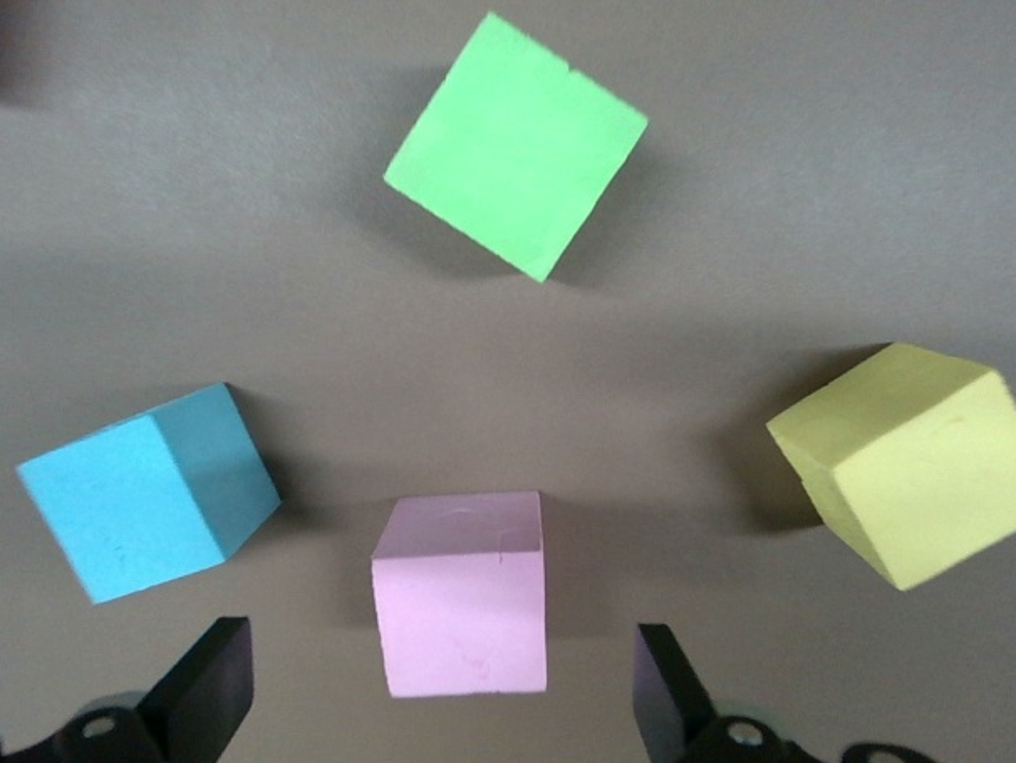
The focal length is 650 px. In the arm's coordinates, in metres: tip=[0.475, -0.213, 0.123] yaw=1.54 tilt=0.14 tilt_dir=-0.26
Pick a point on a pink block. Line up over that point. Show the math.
Pink block: pixel (460, 594)
Spot straight below the gripper: (470, 482)
Offset right in the image ≈ -0.001 m
Offset up in the image ≈ -0.022 m
Image right, in the arm's axes = (cos(yaw), sin(yaw)) = (cos(1.54), sin(1.54)) = (0.031, 1.000)
Image up, in the arm's axes = (-sin(yaw), cos(yaw)) = (-1.000, 0.031)
Move = offset right × image right + offset up × image up = -0.001 × (0.031, 1.000) + (-0.022) × (-1.000, 0.031) = (0.022, -0.002) m
Goal = tip + move = (0.475, -0.213) + (0.022, -0.002) = (0.497, -0.215) m
Length of the move = √(0.022² + (-0.002)²) = 0.022 m
Already lined up (within 0.02 m)? 0.022 ≥ 0.02, so no
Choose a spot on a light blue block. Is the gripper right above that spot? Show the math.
Light blue block: pixel (148, 488)
Spot straight below the gripper: (470, 482)
Offset right in the image ≈ -0.114 m
Offset up in the image ≈ 0.020 m
Image right, in the arm's axes = (cos(yaw), sin(yaw)) = (cos(1.54), sin(1.54)) = (0.031, 1.000)
Image up, in the arm's axes = (-sin(yaw), cos(yaw)) = (-1.000, 0.031)
Move = offset right × image right + offset up × image up = -0.114 × (0.031, 1.000) + 0.020 × (-1.000, 0.031) = (-0.024, -0.113) m
Goal = tip + move = (0.475, -0.213) + (-0.024, -0.113) = (0.451, -0.326) m
Length of the move = √((-0.024)² + (-0.113)²) = 0.116 m
Lined up (within 0.02 m)? 0.116 ≥ 0.02, so no
